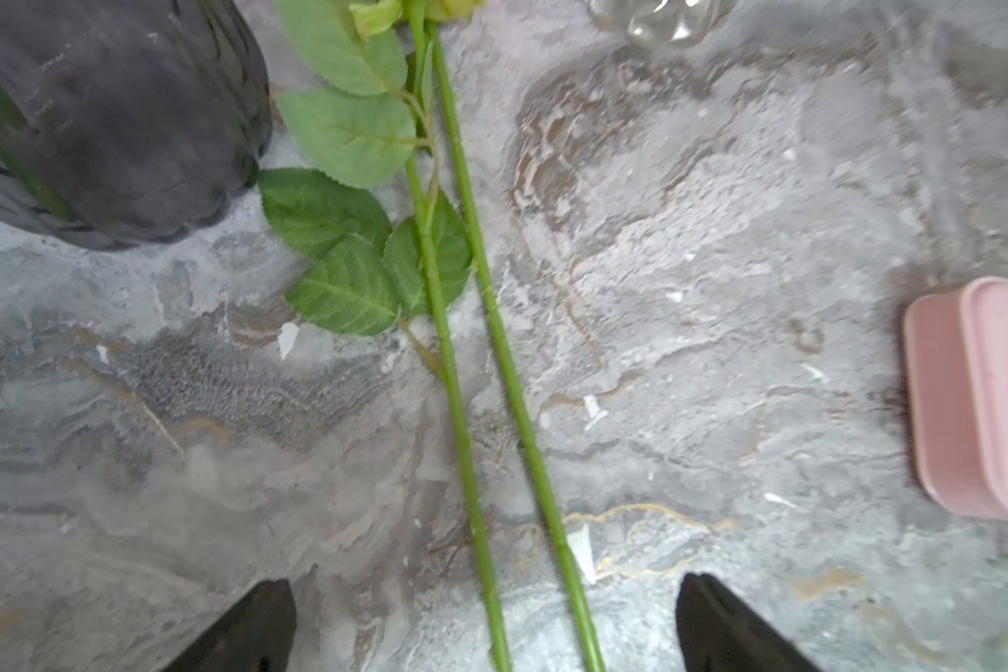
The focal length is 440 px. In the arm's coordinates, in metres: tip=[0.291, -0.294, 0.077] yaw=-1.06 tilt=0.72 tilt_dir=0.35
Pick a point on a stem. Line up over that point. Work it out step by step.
Stem: pixel (567, 564)
Going straight down, the gripper lands at: (460, 541)
Gap right in the image ≈ 0.037 m
Gap up in the image ≈ -0.008 m
Image right, in the arm's axes = (cos(yaw), sin(yaw)) = (cos(-1.06), sin(-1.06)) = (0.489, -0.872)
Image up, in the arm's axes = (-sin(yaw), cos(yaw)) = (0.872, 0.489)
Move = gap right × image right + gap up × image up = 0.037 × (0.489, -0.872) + (-0.008) × (0.872, 0.489) = (0.011, -0.036) m
Target = tip + move = (0.291, -0.294) + (0.011, -0.036) = (0.302, -0.330) m
Distance to move = √(0.011² + (-0.036)²) = 0.038 m
Lined up already (within 0.02 m)? 0.038 ≥ 0.02, so no
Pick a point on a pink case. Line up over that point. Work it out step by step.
Pink case: pixel (980, 458)
Going straight down, the gripper lands at: (460, 541)
Gap right in the image ≈ 0.190 m
Gap up in the image ≈ 0.026 m
Image right, in the arm's axes = (cos(yaw), sin(yaw)) = (cos(-1.06), sin(-1.06)) = (0.489, -0.872)
Image up, in the arm's axes = (-sin(yaw), cos(yaw)) = (0.872, 0.489)
Move = gap right × image right + gap up × image up = 0.190 × (0.489, -0.872) + 0.026 × (0.872, 0.489) = (0.116, -0.153) m
Target = tip + move = (0.291, -0.294) + (0.116, -0.153) = (0.407, -0.447) m
Distance to move = √(0.116² + (-0.153)²) = 0.192 m
Lined up already (within 0.02 m)? 0.192 ≥ 0.02, so no
